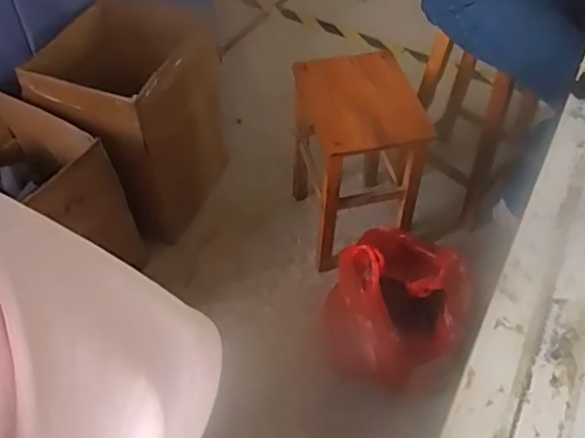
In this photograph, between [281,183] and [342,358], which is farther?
[281,183]

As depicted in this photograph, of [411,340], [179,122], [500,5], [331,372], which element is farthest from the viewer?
[179,122]

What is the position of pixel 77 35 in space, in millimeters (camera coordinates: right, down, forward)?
(-532, -460, 1403)

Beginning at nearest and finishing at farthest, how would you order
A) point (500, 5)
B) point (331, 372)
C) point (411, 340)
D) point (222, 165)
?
point (500, 5), point (411, 340), point (331, 372), point (222, 165)

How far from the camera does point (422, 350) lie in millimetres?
1150

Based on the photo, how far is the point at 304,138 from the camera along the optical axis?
146.2cm

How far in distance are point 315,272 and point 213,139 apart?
0.461 meters

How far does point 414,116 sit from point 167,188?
718 millimetres

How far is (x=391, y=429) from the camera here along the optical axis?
1.173 m

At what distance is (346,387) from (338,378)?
3.0 centimetres

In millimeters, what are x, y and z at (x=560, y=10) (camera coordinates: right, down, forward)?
(538, -417, 1032)

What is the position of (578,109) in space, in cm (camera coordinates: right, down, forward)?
(38.6, -14.7, 70.4)

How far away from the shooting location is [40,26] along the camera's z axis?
139.7 cm

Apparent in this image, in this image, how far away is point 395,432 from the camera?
45.90 inches

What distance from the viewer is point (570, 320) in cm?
51.9

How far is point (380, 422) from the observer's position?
118.9 centimetres

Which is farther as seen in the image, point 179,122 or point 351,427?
point 179,122

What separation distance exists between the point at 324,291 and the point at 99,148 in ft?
2.160

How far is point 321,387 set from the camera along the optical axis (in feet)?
4.249

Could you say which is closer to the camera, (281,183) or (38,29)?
(38,29)

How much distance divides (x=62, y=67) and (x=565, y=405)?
4.380 feet

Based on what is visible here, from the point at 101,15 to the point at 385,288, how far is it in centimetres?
96.2

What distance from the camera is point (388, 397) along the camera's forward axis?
3.924 ft
